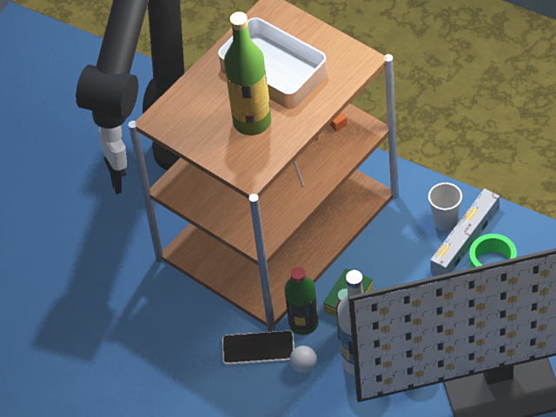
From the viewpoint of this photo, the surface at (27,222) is 471 cm away.
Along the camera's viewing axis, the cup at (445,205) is 463 cm out.
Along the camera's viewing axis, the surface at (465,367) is 428 cm out.
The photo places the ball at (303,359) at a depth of 439 cm.
